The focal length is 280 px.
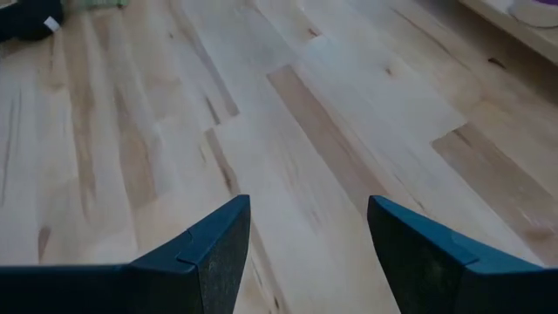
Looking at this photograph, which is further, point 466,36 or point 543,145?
point 466,36

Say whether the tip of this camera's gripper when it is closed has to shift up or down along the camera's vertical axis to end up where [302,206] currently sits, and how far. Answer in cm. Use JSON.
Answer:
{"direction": "down", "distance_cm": 2.1}

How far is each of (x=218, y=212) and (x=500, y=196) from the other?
22.9cm

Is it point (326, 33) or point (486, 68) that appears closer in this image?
point (486, 68)

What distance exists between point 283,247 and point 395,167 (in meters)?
0.12

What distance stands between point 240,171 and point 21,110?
0.31m

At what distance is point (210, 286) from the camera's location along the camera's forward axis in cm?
6.6

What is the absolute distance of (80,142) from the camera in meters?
0.31

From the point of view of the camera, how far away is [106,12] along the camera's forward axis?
0.43 meters

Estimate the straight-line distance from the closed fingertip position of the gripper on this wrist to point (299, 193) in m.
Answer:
0.14

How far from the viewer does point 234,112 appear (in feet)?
0.97

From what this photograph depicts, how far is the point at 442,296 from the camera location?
6.4cm

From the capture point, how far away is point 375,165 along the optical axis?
0.806ft

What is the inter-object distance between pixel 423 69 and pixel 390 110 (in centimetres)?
6.4

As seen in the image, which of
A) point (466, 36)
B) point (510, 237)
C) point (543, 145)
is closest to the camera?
point (510, 237)

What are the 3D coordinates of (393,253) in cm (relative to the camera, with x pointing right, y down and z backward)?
(3.3, 2.9, -8.6)

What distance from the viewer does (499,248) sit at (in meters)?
0.20

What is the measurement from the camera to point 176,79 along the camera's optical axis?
0.33 meters

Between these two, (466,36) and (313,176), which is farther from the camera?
(466,36)

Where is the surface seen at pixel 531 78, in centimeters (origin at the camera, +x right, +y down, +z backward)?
(23.3, -7.6, -26.4)

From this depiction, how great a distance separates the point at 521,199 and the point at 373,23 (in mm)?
236

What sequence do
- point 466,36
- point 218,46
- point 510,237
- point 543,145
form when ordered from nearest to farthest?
1. point 510,237
2. point 543,145
3. point 466,36
4. point 218,46

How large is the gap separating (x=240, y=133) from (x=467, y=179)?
0.20 m

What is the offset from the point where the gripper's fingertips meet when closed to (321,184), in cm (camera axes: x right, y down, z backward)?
(2.1, 0.4, -13.5)

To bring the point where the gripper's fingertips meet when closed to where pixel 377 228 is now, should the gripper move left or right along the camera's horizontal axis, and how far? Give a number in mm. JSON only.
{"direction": "right", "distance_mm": 21}

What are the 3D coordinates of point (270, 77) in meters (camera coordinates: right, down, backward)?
(-0.015, -0.090, -0.313)

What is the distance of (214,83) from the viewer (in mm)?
321
